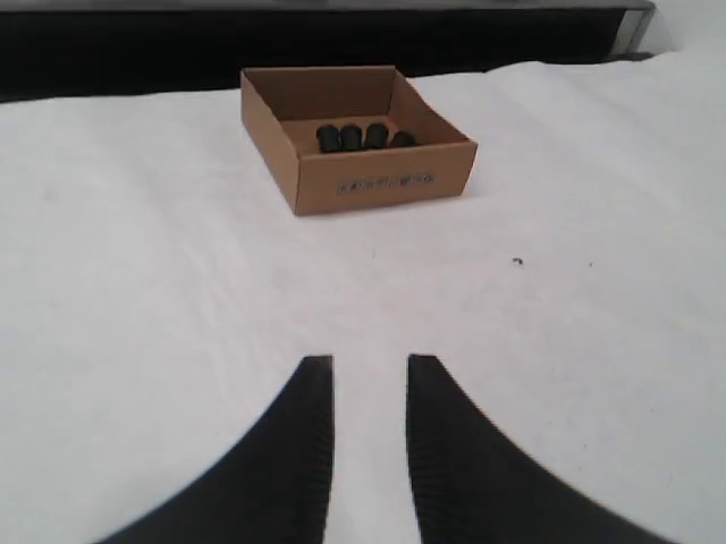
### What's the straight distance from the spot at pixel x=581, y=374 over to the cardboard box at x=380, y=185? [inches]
Roughly 7 inches.

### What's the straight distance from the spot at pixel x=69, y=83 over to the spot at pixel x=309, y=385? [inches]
Roughly 20 inches.

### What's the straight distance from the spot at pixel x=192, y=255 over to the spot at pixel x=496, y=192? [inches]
Roughly 10 inches.

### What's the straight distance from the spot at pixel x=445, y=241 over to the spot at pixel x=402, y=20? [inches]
Roughly 13 inches.

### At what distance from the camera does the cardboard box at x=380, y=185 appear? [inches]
16 inches or so.

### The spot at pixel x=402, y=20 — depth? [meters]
0.64 meters, roughly.

